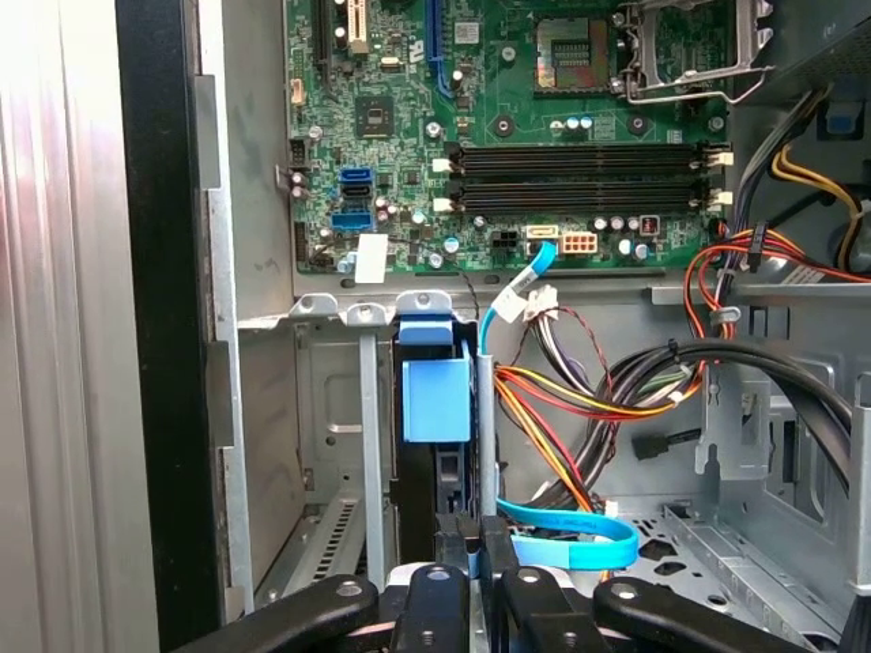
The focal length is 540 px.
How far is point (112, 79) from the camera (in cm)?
31.9
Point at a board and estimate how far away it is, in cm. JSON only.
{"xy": [334, 135], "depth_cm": 30.1}
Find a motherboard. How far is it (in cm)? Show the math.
Pixel: (470, 129)
Edges: (290, 136), (727, 136)
Span in pixels = 727 - 290 = 437 px
Physical span ~ 24.6 cm
Distance = focal length * physical span / span in pixels = 540 * 24.6 / 437 = 30.4 cm
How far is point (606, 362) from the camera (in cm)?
32.6
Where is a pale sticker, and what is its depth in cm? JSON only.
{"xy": [370, 271], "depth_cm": 24.6}
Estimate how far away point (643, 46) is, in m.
0.291
